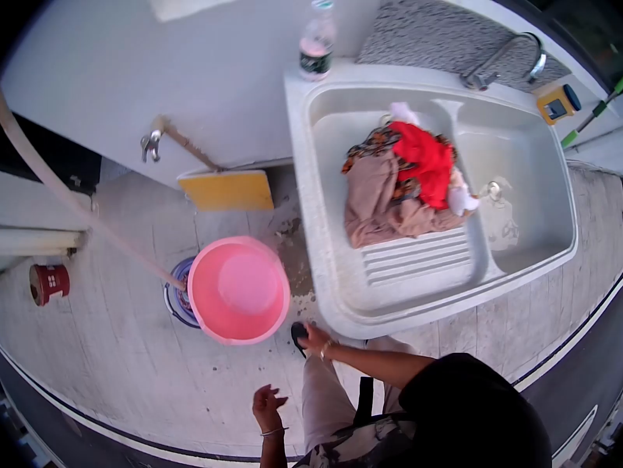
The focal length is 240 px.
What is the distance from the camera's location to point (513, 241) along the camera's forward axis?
2.061 feet

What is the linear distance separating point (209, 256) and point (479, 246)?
0.747 metres

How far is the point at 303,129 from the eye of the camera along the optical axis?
39.0cm

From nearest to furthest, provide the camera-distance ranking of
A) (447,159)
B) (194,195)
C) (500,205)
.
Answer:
(447,159) < (500,205) < (194,195)

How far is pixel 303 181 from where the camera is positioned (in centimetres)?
38.2

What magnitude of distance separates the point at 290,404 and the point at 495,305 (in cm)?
145.6

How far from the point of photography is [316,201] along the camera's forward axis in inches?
15.18

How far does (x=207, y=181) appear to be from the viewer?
0.921 m

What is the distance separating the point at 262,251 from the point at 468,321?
51.49 inches

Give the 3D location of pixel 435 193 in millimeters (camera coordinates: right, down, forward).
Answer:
(206, -70, 358)

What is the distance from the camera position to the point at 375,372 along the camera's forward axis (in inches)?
16.34

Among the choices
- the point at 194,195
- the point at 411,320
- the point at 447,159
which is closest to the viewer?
the point at 447,159

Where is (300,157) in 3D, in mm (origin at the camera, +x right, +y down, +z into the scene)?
(-19, -128, 385)

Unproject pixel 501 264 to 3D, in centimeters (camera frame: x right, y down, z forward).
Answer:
(65.3, 9.7, 63.0)

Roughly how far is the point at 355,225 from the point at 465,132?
1.648 feet

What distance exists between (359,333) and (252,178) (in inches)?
29.88

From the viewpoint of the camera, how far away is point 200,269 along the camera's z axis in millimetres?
718

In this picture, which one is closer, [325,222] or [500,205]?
[325,222]

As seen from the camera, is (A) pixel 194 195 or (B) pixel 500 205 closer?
(B) pixel 500 205

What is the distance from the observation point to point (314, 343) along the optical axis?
0.568m

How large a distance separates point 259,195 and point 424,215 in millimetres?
800

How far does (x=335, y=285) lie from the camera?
1.243 feet

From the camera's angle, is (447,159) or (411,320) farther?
(411,320)
